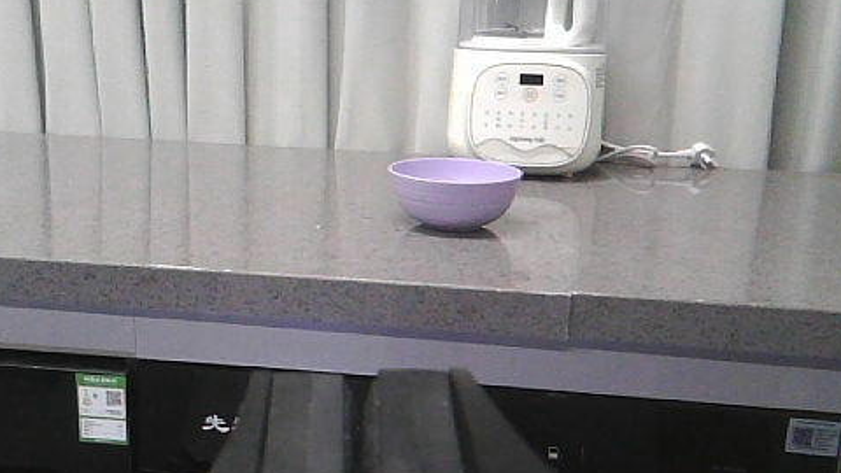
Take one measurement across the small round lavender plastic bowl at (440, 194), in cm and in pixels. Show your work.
True span: about 11.5 cm
Opposite edges: (396, 194), (515, 194)
Span in the image = 515 - 396 = 119 px
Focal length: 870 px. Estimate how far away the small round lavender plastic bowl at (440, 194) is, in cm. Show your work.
Depth = focal length * true span / span in the image = 870 * 11.5 / 119 = 84.1 cm
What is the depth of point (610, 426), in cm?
71.8
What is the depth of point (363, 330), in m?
0.72
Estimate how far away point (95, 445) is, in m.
0.78
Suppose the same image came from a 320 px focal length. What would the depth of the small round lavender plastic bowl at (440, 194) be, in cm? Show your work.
Depth = focal length * true span / span in the image = 320 * 11.5 / 119 = 30.9 cm
